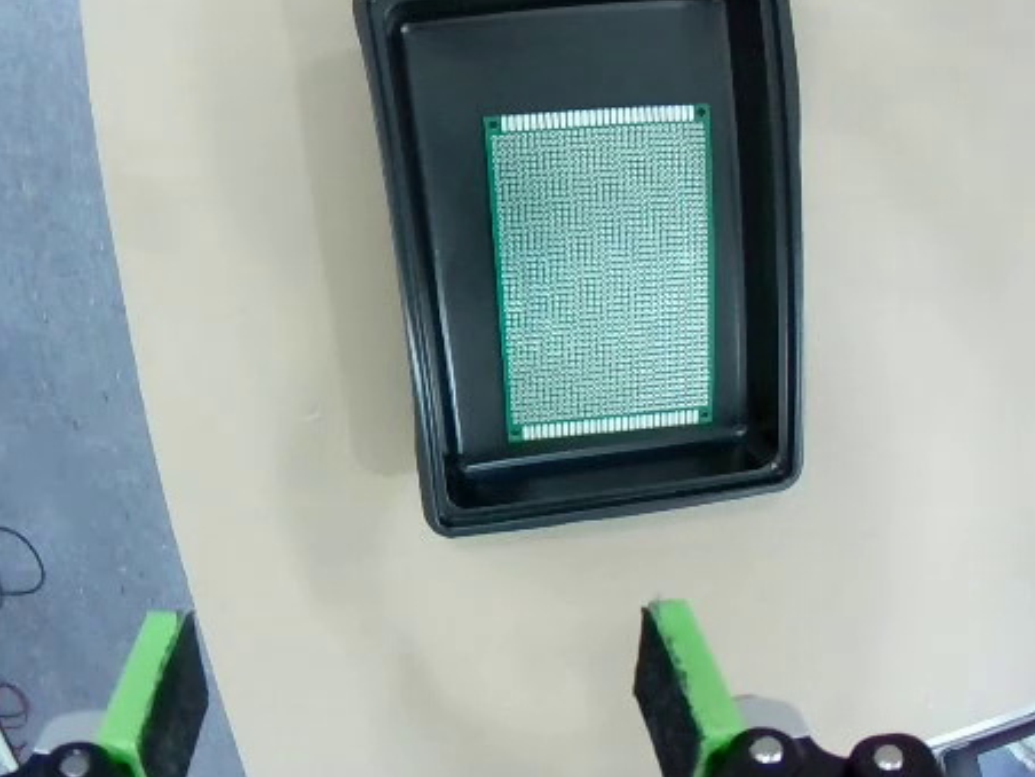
Input: From the image, estimate how long the green dotted BCB really is.
(a) 205 mm
(b) 120 mm
(c) 41 mm
(d) 70 mm
Output: b
Input: will need to grip the green dotted BCB, how wide is it
(a) 78 mm
(b) 270 mm
(c) 146 mm
Output: a
